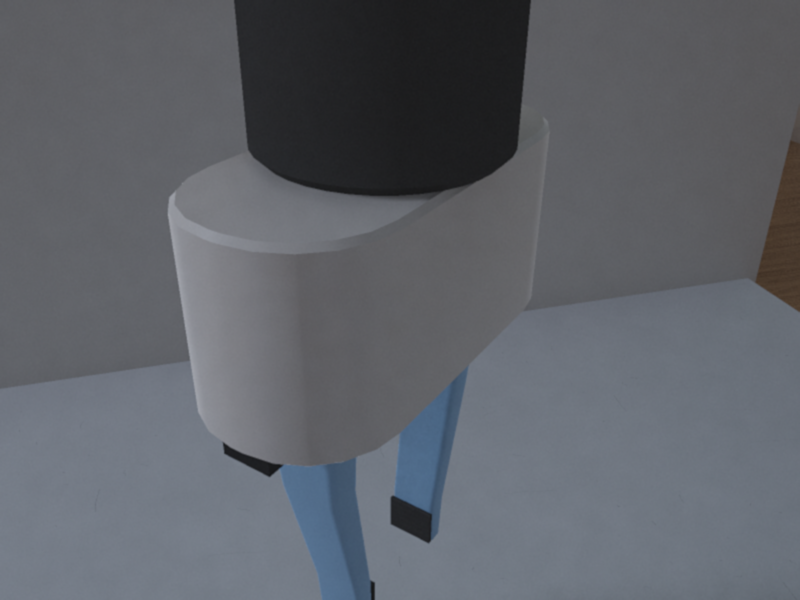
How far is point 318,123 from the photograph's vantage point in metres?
0.169

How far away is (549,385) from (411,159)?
0.578 metres

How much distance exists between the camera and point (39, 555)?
1.773ft

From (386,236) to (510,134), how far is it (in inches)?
1.82

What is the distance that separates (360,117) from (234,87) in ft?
1.712

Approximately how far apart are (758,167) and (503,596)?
57.6cm

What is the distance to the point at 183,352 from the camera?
0.753 m

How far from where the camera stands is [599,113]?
0.759 metres

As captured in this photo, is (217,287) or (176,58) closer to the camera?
(217,287)

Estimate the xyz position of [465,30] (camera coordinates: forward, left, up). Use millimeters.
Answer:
(161, -14, 56)

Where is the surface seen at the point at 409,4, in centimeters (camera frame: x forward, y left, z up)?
(15.4, -0.2, 5.9)

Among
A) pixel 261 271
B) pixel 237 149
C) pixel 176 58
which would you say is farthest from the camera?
pixel 237 149

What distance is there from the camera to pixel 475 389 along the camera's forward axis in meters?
0.716

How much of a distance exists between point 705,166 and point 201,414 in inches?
29.53

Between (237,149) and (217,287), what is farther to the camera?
(237,149)

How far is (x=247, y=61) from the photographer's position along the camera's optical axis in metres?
0.177

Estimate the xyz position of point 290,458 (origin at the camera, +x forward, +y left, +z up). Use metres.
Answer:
(0.183, 0.026, -0.038)

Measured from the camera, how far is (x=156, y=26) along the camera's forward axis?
613 mm

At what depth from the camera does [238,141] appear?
673 mm

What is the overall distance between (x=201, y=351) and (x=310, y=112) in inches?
2.39

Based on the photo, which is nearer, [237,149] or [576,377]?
[237,149]

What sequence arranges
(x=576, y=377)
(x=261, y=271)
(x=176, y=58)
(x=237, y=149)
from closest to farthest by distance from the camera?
1. (x=261, y=271)
2. (x=176, y=58)
3. (x=237, y=149)
4. (x=576, y=377)

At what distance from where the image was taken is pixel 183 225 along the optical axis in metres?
0.166
